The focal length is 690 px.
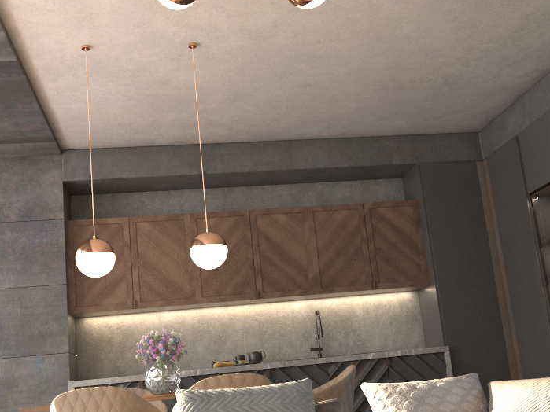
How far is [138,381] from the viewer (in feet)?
19.4

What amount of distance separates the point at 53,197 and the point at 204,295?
1620mm

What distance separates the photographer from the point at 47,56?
185 inches

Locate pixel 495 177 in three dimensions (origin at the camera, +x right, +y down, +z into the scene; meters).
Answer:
(2.13, -0.27, 6.74)

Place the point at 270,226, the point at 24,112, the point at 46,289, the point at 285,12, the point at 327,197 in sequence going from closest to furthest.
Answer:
the point at 285,12 < the point at 24,112 < the point at 46,289 < the point at 270,226 < the point at 327,197

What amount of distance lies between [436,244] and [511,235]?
0.69m

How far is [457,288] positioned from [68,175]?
3781 mm

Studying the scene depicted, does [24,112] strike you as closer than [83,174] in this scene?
Yes

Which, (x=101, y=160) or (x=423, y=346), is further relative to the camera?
(x=423, y=346)

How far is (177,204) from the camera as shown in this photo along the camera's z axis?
22.8ft

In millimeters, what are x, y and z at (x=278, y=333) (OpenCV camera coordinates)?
(39, 1252, 6744)

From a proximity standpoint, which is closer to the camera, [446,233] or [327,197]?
[446,233]

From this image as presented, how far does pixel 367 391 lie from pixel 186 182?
424 centimetres

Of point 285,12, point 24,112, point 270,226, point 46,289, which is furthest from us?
point 270,226

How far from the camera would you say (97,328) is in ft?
21.4

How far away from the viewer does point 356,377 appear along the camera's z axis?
6179 mm

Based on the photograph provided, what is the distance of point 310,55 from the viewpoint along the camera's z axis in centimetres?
508

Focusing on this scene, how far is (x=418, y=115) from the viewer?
6.46 metres

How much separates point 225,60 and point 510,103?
9.37 ft

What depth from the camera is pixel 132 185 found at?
22.0ft

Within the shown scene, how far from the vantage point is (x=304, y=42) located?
16.0 ft

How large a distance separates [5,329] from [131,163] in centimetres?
185

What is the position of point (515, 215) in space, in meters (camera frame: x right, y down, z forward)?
(2.21, 0.09, 6.38)
